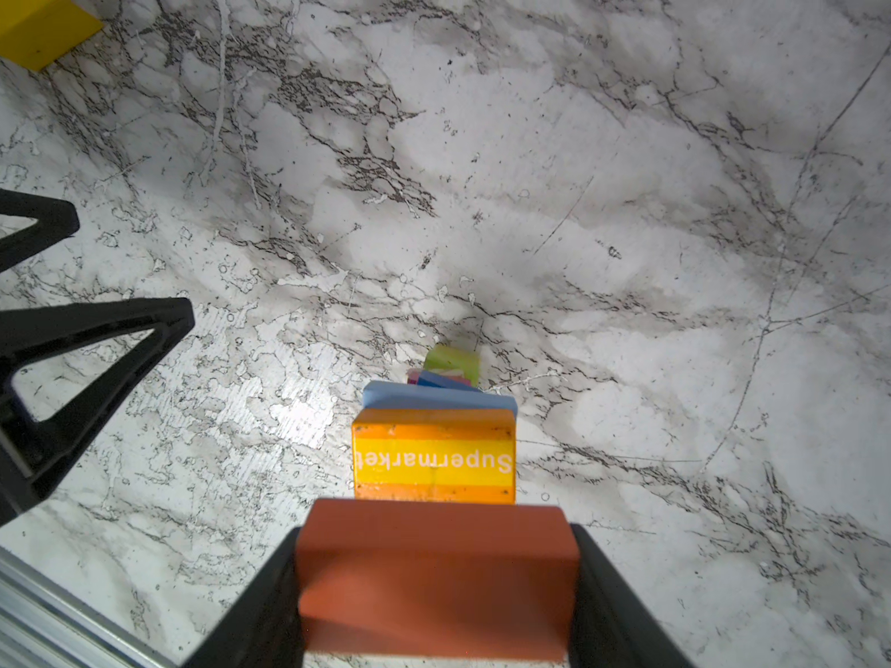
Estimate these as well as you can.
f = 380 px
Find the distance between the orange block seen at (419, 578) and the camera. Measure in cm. 8.0 cm
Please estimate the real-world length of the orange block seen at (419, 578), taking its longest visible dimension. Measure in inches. 2.3 in
